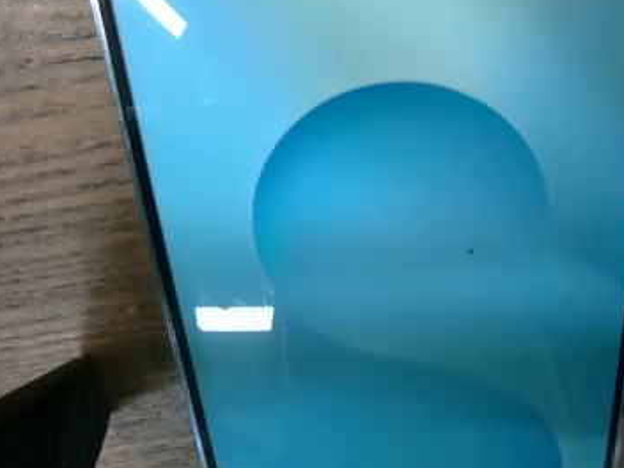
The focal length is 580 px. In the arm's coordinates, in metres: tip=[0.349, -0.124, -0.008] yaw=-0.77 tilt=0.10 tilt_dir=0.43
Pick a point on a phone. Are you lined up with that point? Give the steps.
Phone: at (390, 31)
Going straight down, the gripper lands at: (383, 387)
Error right in the picture ≈ 0.000 m
Error up in the picture ≈ 0.057 m
Picture right, in the arm's axes = (cos(yaw), sin(yaw)) = (cos(-0.77), sin(-0.77)) = (0.718, -0.696)
Picture up, in the arm's axes = (-sin(yaw), cos(yaw)) = (0.696, 0.718)
Move = error right * picture right + error up * picture up = 0.000 * (0.718, -0.696) + 0.057 * (0.696, 0.718) = (0.040, 0.041) m
Goal = tip + move = (0.349, -0.124) + (0.040, 0.041) = (0.389, -0.083) m
Length of the move = sqrt(0.040^2 + 0.041^2) = 0.057 m
Lined up (within 0.02 m)? 0.057 >= 0.02, so no
